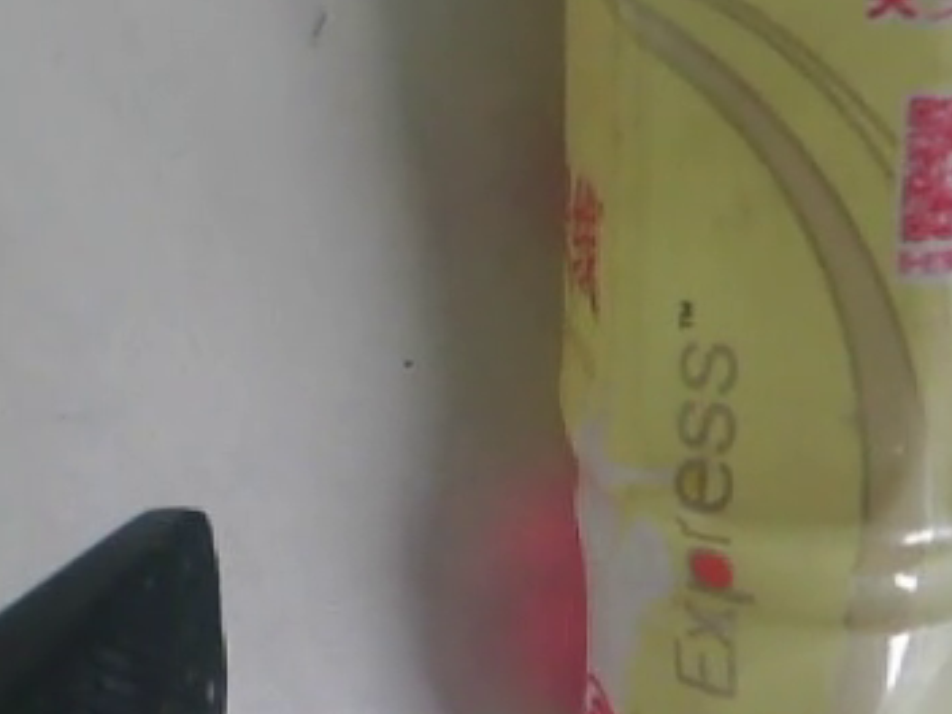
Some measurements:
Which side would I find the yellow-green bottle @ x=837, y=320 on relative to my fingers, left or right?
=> right
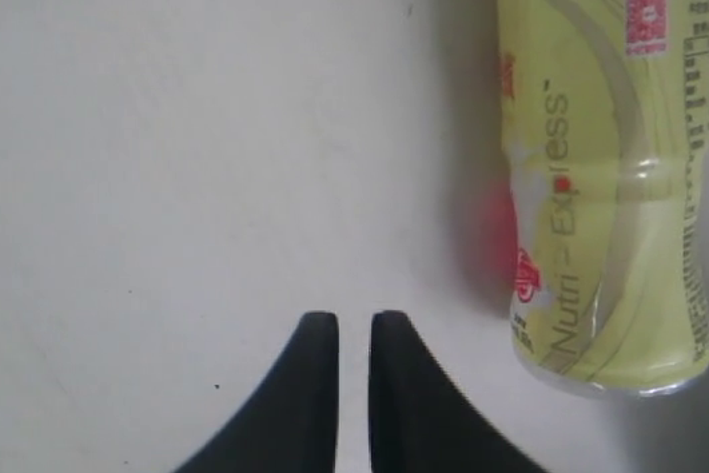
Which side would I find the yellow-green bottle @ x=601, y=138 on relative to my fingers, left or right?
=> right
